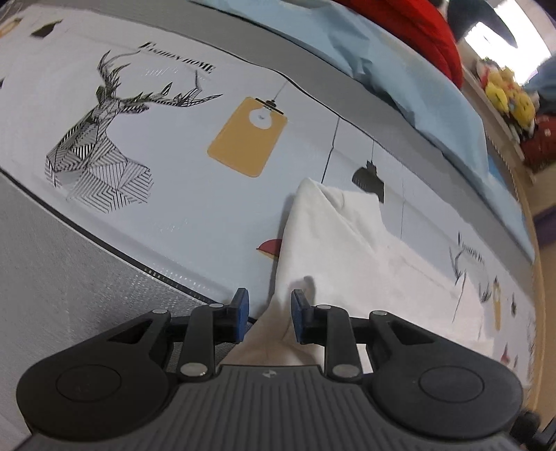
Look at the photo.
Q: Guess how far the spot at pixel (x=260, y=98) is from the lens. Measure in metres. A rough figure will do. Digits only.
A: 0.30
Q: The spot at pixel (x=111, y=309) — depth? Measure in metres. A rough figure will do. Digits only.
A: 0.16
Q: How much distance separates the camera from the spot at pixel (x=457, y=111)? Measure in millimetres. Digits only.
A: 424
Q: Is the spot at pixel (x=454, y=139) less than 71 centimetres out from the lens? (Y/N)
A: Y
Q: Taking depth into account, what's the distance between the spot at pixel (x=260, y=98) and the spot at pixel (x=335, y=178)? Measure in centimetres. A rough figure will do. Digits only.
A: 14
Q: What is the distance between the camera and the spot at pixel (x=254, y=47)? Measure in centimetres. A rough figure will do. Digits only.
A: 34
